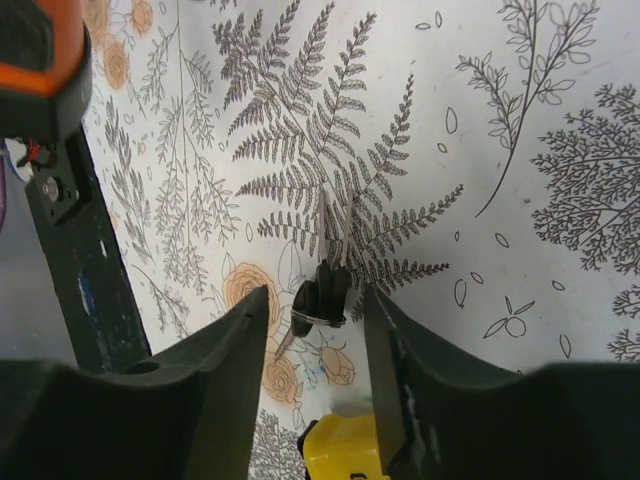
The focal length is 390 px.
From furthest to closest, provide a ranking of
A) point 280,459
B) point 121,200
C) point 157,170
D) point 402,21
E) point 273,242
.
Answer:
1. point 121,200
2. point 157,170
3. point 280,459
4. point 273,242
5. point 402,21

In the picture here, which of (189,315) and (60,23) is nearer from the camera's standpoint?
(60,23)

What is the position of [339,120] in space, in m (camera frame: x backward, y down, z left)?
(-0.158, -0.050, -0.008)

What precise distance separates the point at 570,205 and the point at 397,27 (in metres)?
0.08

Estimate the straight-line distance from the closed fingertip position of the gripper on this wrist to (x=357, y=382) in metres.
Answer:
0.05

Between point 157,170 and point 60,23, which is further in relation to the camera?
point 157,170

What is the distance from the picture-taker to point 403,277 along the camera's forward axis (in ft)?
0.50

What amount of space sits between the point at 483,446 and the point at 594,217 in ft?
0.32

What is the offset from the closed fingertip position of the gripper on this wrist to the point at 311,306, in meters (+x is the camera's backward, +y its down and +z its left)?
(-0.014, 0.007, 0.002)

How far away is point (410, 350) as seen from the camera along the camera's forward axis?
3.39 inches

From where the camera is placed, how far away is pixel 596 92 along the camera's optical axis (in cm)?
10.9

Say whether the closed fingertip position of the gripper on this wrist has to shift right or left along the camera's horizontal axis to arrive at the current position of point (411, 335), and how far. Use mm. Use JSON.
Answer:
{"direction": "right", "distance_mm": 24}

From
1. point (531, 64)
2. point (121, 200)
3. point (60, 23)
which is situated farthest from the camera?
point (121, 200)

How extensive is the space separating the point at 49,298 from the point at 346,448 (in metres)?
0.35

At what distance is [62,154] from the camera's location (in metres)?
0.29

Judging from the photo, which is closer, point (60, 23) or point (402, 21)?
point (60, 23)

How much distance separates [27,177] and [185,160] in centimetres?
24.2

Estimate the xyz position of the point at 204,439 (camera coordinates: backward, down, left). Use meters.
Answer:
(-0.064, 0.032, 0.019)

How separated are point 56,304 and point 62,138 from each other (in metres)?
0.31

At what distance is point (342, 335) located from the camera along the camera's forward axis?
17.3 cm

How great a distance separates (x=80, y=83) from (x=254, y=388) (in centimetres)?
9.7

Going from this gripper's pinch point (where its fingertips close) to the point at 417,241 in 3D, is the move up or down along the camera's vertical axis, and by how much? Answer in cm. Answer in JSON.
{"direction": "up", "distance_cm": 2.0}

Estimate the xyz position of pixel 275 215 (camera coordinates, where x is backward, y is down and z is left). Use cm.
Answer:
(-18.5, -1.4, 2.1)

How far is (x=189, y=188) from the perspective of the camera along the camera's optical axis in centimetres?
22.0

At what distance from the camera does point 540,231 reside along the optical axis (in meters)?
0.12

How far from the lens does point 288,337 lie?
19.2 centimetres

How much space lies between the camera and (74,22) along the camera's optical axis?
94 mm
